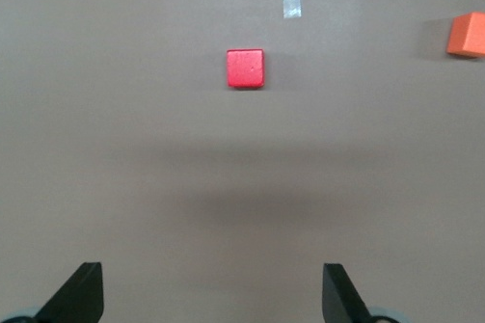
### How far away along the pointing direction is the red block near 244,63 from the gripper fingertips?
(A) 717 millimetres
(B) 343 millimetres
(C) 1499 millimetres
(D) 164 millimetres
B

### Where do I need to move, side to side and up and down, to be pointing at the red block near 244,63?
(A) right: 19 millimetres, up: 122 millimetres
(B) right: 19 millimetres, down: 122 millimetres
A

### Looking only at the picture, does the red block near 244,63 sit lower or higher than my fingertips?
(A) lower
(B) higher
B

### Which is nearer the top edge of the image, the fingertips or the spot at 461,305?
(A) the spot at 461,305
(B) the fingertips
B

